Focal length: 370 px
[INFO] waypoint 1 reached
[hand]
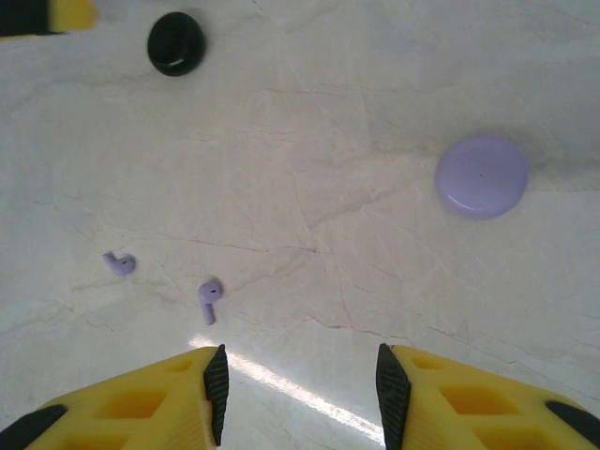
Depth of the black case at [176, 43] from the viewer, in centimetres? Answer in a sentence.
I'd estimate 28.6 centimeters.
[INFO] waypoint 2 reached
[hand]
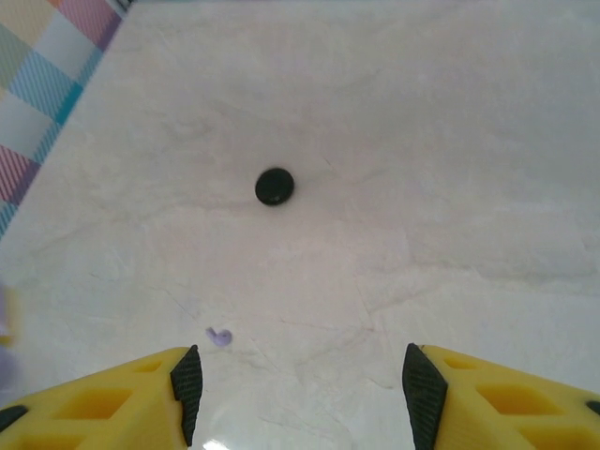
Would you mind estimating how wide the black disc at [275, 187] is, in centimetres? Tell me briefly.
roughly 4.8 centimeters
